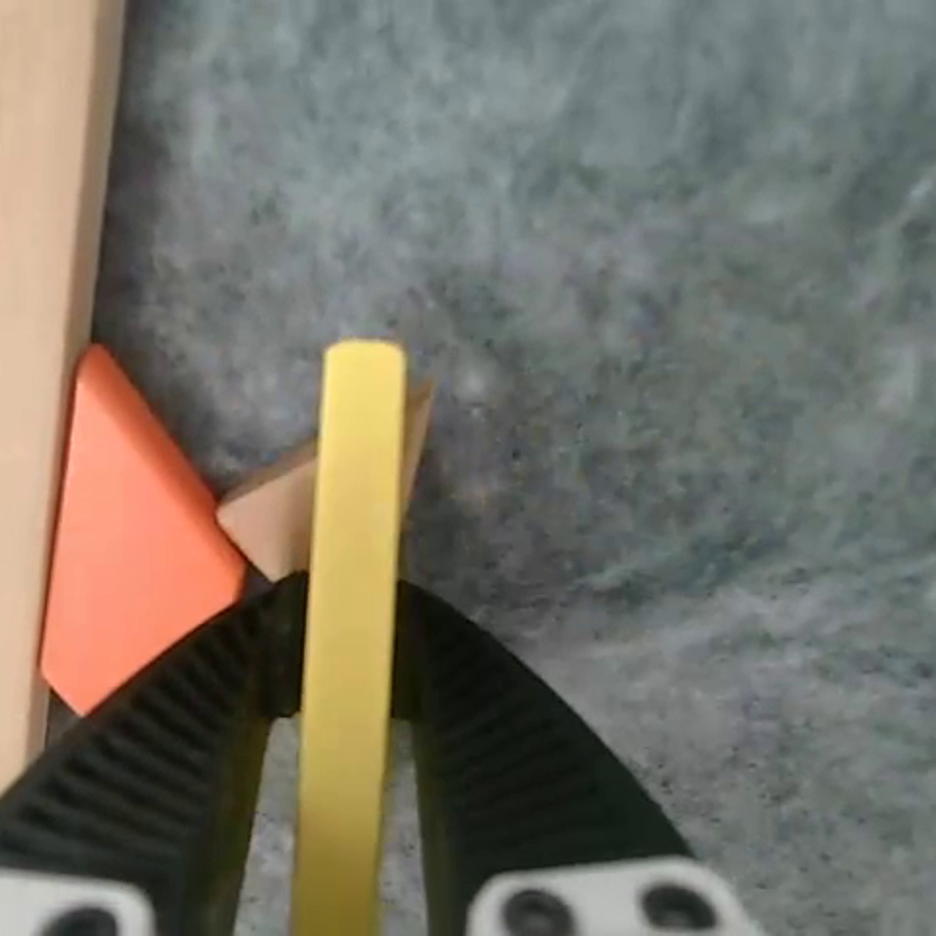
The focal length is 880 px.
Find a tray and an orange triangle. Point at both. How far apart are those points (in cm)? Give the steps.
Tray: at (43, 293), depth ~ 10.2 cm
Orange triangle: at (129, 529), depth ~ 11.8 cm
Offset across the image ~ 2.9 cm
Depth offset = 11.8 - 10.2 = 1.6 cm
Distance = sqrt(offset across the image**2 + depth offset**2) = sqrt(2.9**2 + 1.6**2) = 3.3 cm
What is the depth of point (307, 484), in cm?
11.5
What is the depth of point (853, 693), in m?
0.135
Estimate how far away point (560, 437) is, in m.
0.118
